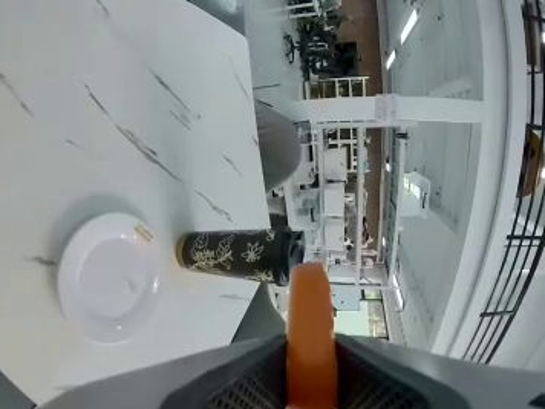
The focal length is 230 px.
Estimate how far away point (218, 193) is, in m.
0.46
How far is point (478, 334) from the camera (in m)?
2.85
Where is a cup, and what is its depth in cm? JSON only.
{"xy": [236, 255], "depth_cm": 31.0}
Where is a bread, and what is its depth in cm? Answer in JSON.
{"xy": [308, 319], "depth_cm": 10.0}
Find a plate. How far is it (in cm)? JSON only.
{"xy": [109, 276], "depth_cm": 21.4}
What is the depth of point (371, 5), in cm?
428.2
